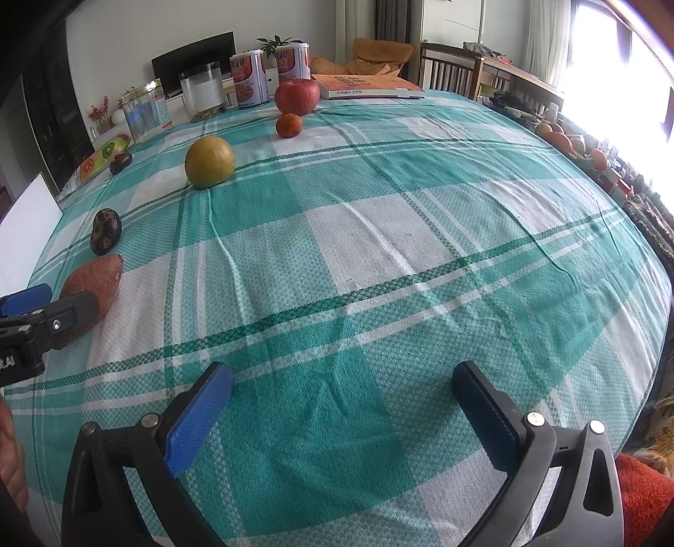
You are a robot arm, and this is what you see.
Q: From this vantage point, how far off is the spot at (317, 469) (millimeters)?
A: 85
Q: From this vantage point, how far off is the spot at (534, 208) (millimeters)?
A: 190
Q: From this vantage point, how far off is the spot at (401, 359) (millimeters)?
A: 113
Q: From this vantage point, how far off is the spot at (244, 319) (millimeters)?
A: 126
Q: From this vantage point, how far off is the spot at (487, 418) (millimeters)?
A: 73
